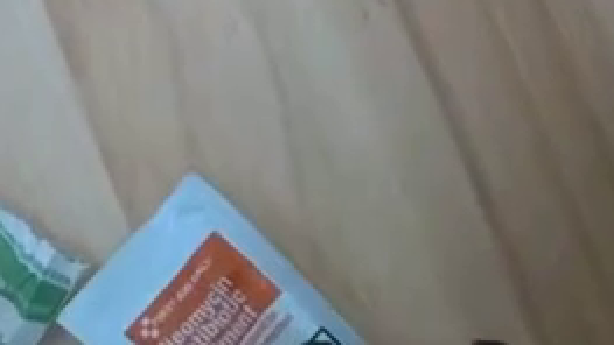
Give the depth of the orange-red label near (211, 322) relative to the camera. 119mm, roughly.
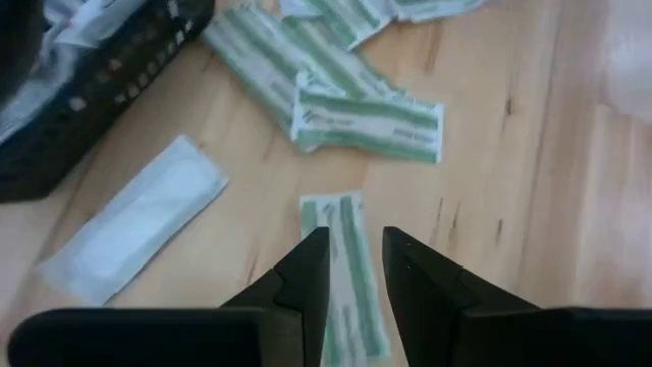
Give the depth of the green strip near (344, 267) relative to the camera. 164mm, roughly.
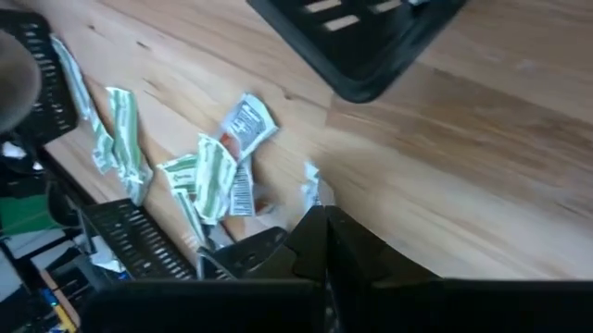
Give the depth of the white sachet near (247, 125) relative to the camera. 172mm, roughly.
